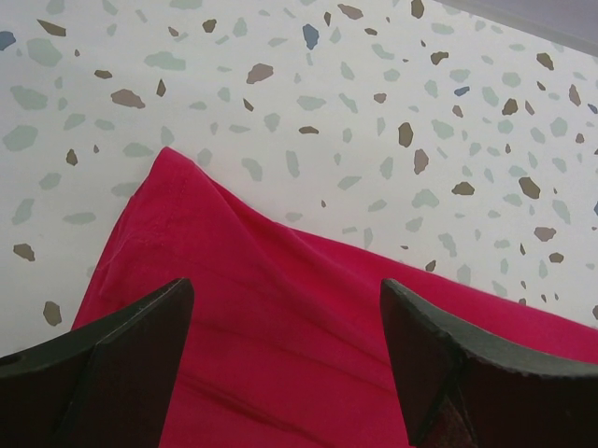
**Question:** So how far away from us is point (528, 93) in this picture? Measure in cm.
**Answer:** 31.1 cm or so.

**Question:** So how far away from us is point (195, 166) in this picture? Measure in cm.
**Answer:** 21.5 cm or so.

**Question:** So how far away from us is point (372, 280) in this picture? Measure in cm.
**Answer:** 24.2 cm or so.

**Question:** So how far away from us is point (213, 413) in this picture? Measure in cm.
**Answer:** 20.4 cm or so.

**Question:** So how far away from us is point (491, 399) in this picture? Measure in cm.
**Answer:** 6.4 cm or so.

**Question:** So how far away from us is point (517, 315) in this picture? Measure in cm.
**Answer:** 26.0 cm or so.

